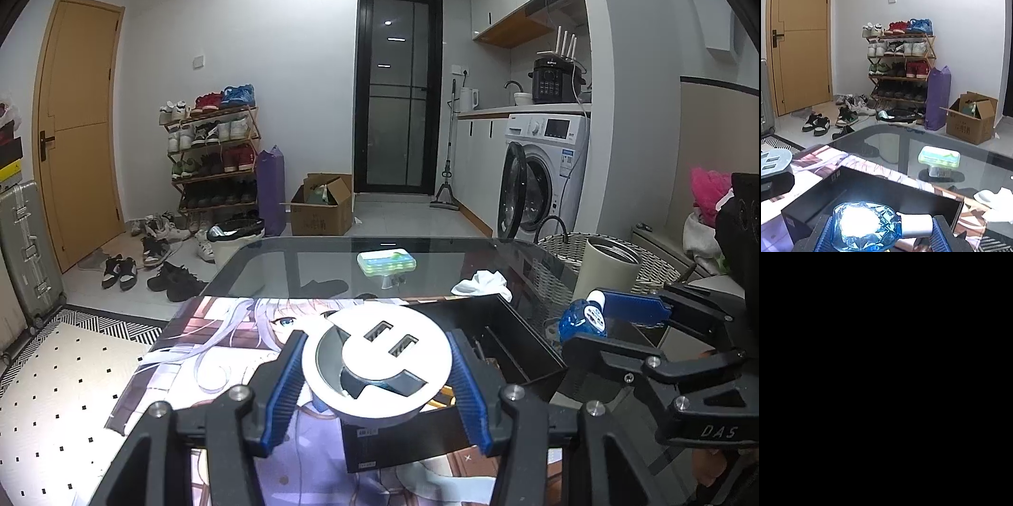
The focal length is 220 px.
The spot at pixel (848, 40) and the spot at pixel (852, 109): which of them is farther from the lens? Answer in a sentence. -> The more distant is the spot at pixel (848, 40).
I'd like to know the distance between the spot at pixel (848, 40) and the spot at pixel (775, 158). Use feet. Tell me briefly. -> Somewhere around 9.1 feet.
The spot at pixel (815, 79) — depth, in feet? Answer in a sentence. -> It's roughly 8.9 feet from the lens.
